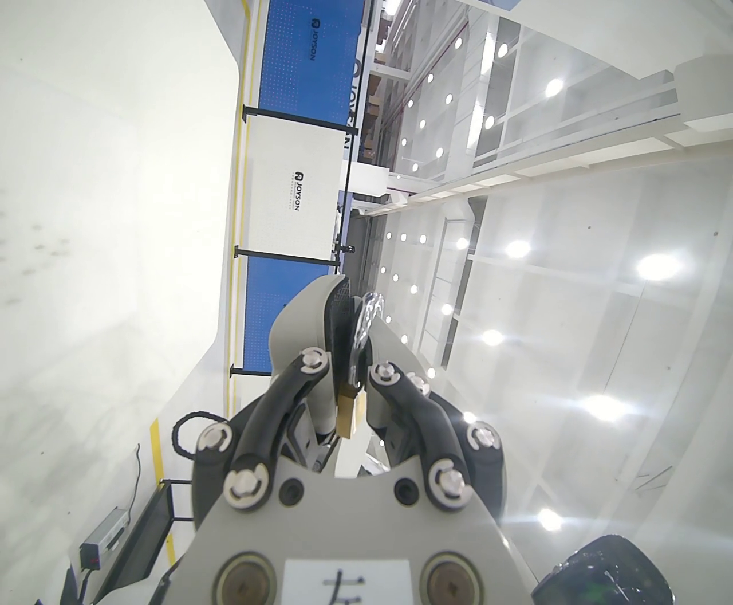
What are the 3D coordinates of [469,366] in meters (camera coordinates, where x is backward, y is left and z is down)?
(-8.199, -3.445, 1.930)

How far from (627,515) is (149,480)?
7.740 m

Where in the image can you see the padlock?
[349, 413]

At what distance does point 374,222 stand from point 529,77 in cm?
686.4

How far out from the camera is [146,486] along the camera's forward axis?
167.6 cm

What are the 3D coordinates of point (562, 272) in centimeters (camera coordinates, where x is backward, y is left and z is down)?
(-575.5, -446.0, -64.8)

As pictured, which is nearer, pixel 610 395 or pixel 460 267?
pixel 610 395

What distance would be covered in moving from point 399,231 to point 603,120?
7.626m

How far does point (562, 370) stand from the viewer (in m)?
5.677

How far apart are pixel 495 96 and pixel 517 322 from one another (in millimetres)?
5989

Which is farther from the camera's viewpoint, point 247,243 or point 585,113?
point 585,113

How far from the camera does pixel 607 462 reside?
4884mm

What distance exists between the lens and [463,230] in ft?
28.270

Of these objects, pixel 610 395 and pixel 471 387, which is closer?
pixel 610 395

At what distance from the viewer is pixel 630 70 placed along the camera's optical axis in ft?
8.097

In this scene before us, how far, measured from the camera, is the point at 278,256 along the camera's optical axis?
3.206 metres

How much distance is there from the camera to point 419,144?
9.870m

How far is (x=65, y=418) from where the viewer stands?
0.221m
